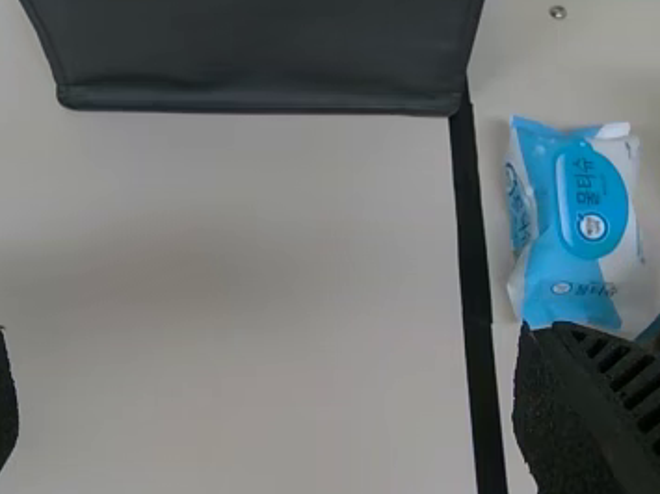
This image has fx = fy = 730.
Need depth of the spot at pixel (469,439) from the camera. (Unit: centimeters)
~43.6 cm

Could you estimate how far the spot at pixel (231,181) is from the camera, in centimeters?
~52.0 cm

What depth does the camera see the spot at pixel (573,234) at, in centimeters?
~43.8 cm

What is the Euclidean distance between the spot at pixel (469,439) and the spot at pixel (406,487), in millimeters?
~49 mm

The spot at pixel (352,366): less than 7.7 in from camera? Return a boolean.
false

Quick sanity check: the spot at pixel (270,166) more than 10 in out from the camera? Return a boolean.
true

